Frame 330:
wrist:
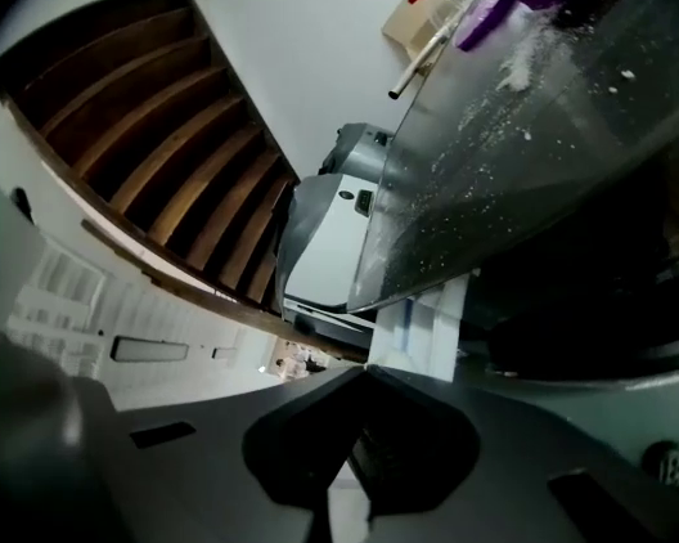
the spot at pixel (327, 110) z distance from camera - 119.1 cm.
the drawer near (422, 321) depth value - 19.9 cm.
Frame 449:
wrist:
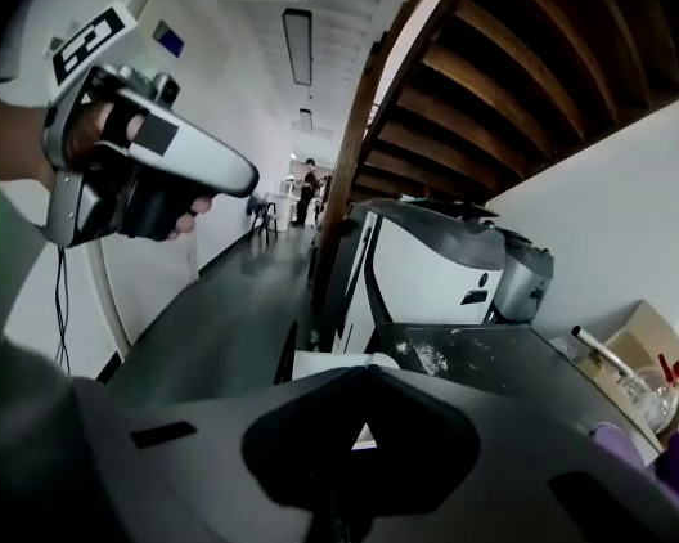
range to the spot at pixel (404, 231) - 54.0 cm.
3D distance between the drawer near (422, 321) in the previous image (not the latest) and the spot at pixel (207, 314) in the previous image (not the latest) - 380.1 cm.
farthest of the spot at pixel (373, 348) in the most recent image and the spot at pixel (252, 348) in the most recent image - The spot at pixel (252, 348) in the most recent image.
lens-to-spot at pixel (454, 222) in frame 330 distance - 9.9 cm.
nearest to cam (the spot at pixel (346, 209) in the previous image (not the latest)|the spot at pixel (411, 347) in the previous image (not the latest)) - The spot at pixel (411, 347) in the previous image (not the latest).
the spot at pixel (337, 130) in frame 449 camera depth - 376.3 cm.
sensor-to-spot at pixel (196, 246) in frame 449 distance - 172.2 cm.
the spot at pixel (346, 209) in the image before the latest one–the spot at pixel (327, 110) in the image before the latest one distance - 115.6 cm.
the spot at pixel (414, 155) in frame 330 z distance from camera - 23.2 cm.
